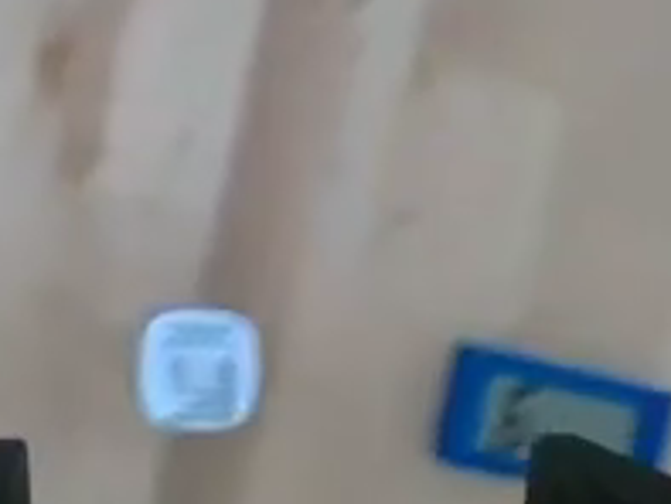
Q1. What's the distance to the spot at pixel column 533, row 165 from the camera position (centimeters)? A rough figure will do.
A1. Around 33 cm.

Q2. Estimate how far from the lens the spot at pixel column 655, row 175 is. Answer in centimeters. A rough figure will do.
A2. Estimated at 34 cm.

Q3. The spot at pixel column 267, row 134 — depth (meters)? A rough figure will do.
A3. I'd estimate 0.31 m.

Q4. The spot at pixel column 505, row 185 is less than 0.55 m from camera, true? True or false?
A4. True

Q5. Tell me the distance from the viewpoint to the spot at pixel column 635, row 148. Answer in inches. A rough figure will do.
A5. 13 in from the camera.

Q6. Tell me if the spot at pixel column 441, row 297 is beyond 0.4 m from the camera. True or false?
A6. False

